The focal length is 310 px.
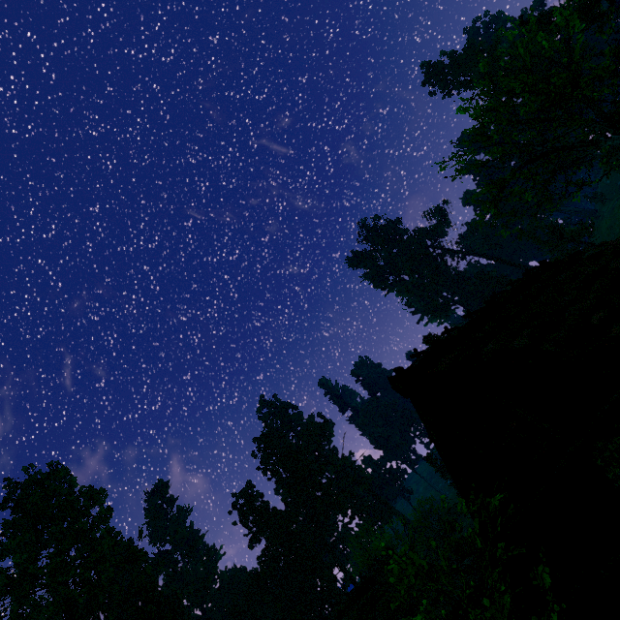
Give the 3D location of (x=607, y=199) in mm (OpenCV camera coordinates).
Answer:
(68287, -25427, 71062)

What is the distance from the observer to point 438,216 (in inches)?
2985

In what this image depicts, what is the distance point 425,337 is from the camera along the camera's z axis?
51125 mm

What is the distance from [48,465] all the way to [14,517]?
10249 mm

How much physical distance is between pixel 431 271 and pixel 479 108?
6346 centimetres

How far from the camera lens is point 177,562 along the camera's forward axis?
7612cm

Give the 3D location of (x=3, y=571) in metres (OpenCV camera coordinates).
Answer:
(-38.14, 32.48, 38.56)

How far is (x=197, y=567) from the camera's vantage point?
70.8 metres

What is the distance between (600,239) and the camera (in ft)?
218

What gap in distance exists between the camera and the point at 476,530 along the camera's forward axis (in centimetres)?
723

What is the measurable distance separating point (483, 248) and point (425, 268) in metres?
13.4

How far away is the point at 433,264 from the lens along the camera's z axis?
3123 inches

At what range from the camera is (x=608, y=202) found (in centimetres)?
7462

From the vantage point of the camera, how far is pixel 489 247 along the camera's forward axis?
219ft

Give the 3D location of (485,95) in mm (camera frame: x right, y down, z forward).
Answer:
(9704, -11843, 17109)
